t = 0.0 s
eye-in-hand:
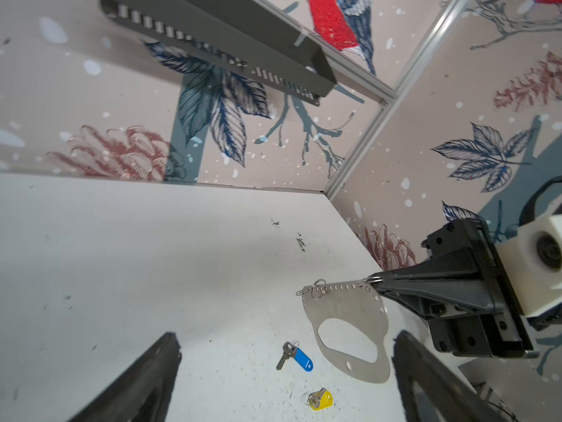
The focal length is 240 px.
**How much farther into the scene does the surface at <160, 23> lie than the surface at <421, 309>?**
The surface at <160, 23> is farther by 3.8 inches.

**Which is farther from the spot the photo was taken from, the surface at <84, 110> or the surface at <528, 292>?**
Looks like the surface at <84, 110>.

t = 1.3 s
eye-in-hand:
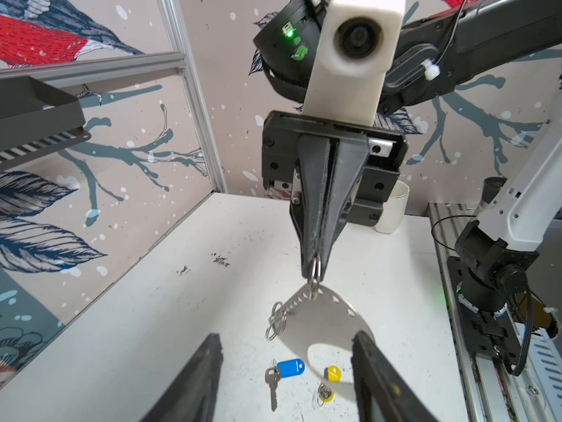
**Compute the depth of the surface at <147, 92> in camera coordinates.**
25.5 inches.

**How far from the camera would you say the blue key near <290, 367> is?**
Depth: 15.2 inches.

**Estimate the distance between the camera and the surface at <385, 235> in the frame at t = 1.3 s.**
23.6 inches, roughly.

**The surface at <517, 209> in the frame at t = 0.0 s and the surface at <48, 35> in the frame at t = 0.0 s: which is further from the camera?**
The surface at <517, 209> in the frame at t = 0.0 s is further.

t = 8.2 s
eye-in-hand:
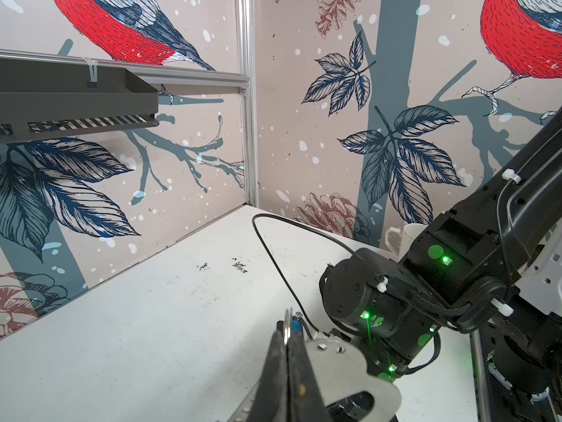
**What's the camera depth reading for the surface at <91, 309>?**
Roughly 19.1 inches from the viewpoint.

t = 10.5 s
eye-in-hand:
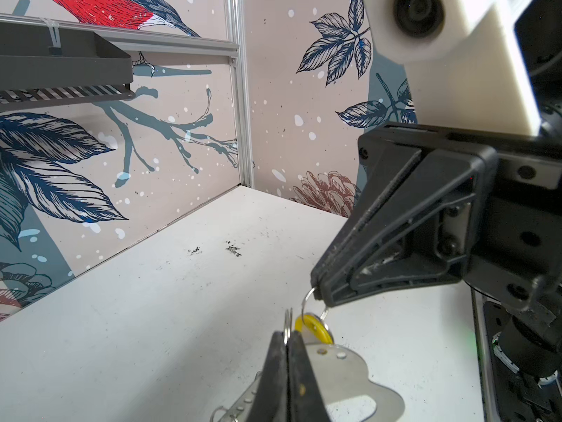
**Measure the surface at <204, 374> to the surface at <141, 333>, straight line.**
About 5.3 inches.

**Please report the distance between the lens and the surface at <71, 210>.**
Somewhere near 20.0 inches.

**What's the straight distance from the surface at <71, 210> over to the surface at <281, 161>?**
I'd say 22.4 inches.

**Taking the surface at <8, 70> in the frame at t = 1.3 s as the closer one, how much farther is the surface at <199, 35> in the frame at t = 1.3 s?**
Depth difference is 11.0 inches.

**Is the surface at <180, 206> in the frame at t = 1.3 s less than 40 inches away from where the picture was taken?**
Yes

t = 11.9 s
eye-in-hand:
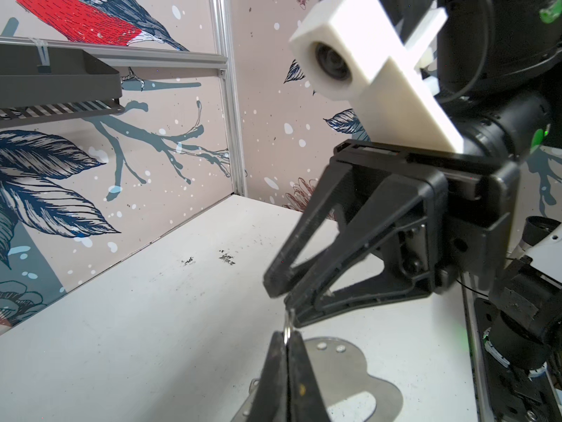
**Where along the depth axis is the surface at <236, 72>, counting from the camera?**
29.7 inches or so.

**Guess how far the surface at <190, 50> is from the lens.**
26.0 inches from the camera.

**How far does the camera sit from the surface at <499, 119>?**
I'd say 5.5 inches.

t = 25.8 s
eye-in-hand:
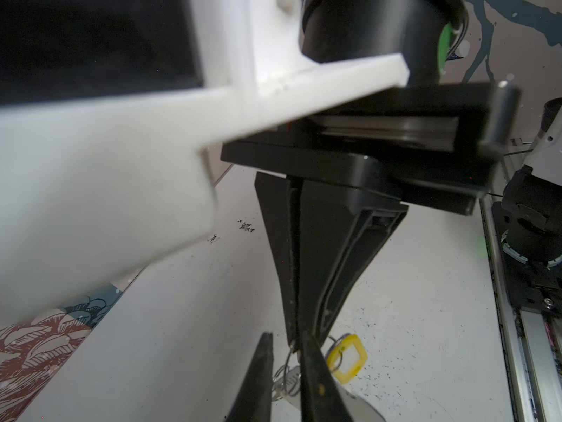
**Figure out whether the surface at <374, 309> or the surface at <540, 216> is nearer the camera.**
the surface at <540, 216>

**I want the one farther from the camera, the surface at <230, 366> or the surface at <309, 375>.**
The surface at <230, 366> lies farther out.

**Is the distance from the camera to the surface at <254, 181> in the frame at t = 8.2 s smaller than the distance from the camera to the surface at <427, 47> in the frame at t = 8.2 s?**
No

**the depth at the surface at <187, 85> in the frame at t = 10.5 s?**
Close to 25.7 inches.

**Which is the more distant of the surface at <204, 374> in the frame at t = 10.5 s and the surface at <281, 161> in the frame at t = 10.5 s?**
The surface at <281, 161> in the frame at t = 10.5 s is deeper.

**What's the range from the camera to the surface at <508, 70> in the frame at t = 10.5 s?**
Approximately 3.3 inches.

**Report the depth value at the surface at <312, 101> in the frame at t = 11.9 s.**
Its depth is about 26.0 inches.

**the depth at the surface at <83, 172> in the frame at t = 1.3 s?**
21.3 inches or so.

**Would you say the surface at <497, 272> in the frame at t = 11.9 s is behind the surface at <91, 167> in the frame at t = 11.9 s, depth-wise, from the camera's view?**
No

